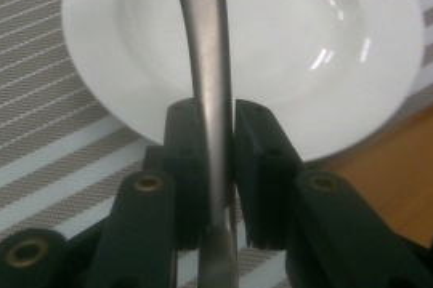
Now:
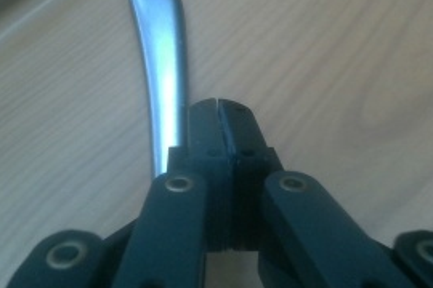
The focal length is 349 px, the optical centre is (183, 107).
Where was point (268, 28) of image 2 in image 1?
out of view
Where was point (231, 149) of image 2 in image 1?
on the gripper
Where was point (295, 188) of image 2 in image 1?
on the gripper
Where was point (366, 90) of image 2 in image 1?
out of view
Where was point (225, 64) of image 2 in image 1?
out of view
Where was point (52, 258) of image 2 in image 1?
on the gripper
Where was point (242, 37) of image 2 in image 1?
out of view
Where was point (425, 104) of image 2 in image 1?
out of view
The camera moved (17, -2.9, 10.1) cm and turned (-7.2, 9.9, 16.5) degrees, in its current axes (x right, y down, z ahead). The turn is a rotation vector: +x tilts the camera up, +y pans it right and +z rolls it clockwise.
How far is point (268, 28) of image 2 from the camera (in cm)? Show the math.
In image 1: out of view, so can't triangulate
Depth ≈ 13.2 cm
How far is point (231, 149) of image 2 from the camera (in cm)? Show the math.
In image 1: it moves with the camera, so can't triangulate
Depth ≈ 8.1 cm
